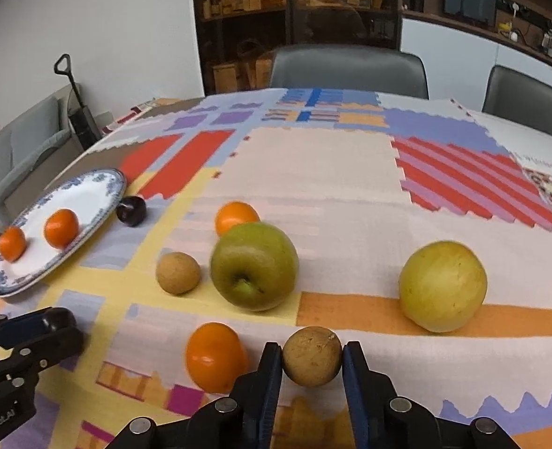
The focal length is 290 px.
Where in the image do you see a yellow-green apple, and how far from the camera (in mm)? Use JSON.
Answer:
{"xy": [442, 285], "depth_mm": 120}

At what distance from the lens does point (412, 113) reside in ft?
1.479

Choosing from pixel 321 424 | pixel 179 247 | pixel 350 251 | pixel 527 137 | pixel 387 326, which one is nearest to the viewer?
pixel 321 424

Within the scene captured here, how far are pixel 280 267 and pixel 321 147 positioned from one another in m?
0.230

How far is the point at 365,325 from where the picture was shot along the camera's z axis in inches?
5.88

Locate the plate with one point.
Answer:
(11, 285)

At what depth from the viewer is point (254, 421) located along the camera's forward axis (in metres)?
0.065

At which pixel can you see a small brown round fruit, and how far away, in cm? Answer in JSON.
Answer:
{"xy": [312, 357], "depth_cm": 9.9}

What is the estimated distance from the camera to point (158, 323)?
0.165m

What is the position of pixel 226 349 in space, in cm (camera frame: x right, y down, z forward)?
(-2.3, 5.5, 12.1)

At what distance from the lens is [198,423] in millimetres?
61

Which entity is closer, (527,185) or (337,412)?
(337,412)

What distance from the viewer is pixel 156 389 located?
0.130 meters

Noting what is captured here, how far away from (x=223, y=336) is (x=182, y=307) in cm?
5.8

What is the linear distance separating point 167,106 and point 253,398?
71.0 centimetres

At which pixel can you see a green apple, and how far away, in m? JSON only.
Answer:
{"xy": [255, 267], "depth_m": 0.141}

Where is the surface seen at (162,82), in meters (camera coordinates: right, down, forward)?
(-0.715, -0.899, 1.552)

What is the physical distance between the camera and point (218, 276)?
0.491ft

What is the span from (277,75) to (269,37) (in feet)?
2.399

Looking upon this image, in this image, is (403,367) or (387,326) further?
(387,326)

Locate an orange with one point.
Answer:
(236, 217)

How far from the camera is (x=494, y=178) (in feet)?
0.888
